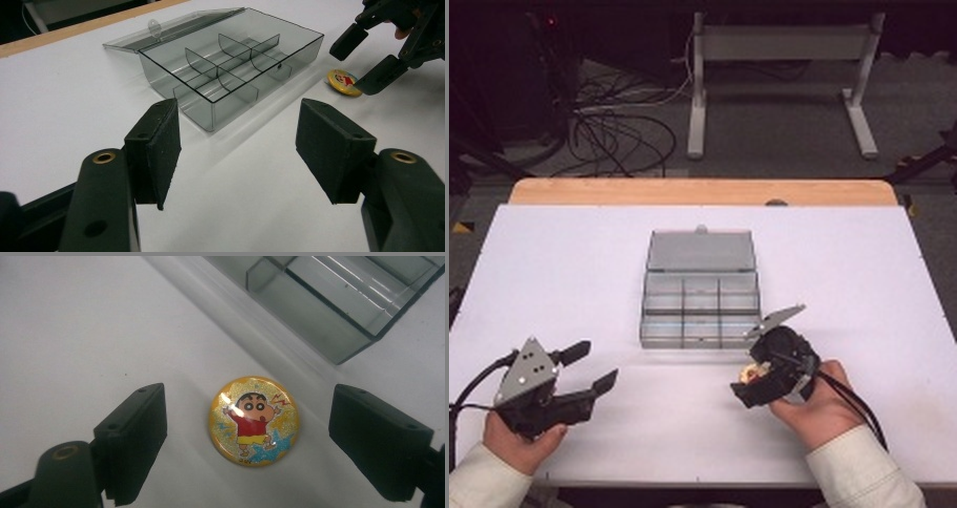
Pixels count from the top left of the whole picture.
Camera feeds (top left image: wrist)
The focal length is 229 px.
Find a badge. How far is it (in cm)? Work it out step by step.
Position in the image: (345, 82)
Endpoints: (328, 72), (360, 93)
Apparent span = √((360 − 328)² + (93 − 72)²) = 38 px
Actual span ≈ 4.4 cm
Distance from the camera = focal length × actual span ÷ apparent span = 229 × 4.4 ÷ 38 = 26.5 cm
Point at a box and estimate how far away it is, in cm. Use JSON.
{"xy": [231, 63], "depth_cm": 27.4}
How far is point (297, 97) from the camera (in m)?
0.26
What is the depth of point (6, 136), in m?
0.22
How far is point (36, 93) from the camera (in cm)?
26.7
